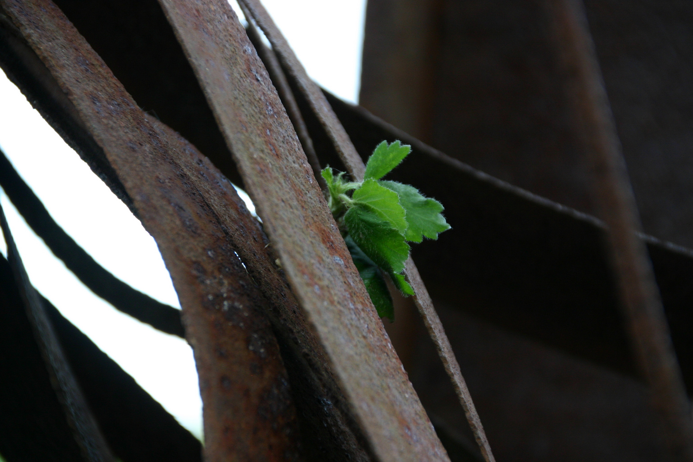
The young plant sprout @ (383, 221) has a depth from the camera of 0.307 meters.
The serrated green leaf @ (371, 280) has a depth from the camera of 0.323 meters.
Side to side, the width of the young plant sprout @ (383, 221) is about 0.041 meters.
The span of the serrated green leaf @ (371, 280) along its longest direction is 0.039 meters.
From one end to the other, the young plant sprout @ (383, 221) is roughly 0.069 meters.
